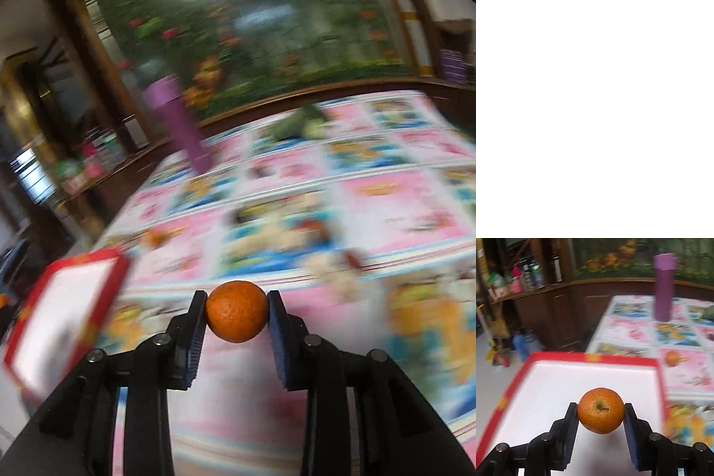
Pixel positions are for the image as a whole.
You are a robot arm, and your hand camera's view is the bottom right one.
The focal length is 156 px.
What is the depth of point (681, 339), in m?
0.378
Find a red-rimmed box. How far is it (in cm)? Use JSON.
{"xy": [577, 377], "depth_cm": 28.7}
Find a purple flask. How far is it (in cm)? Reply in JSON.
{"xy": [663, 286], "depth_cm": 38.5}
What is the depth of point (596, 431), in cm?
10.8
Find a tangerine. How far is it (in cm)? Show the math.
Location: (600, 410)
Edges: (579, 402), (623, 418)
Size in the image = sqrt((623 - 579)**2 + (418 - 402)**2) = 47 px
Physical size ~ 3.4 cm
Distance from the camera = focal length * physical size / size in the image = 156 * 3.4 / 47 = 11.3 cm
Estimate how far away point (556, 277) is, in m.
1.357
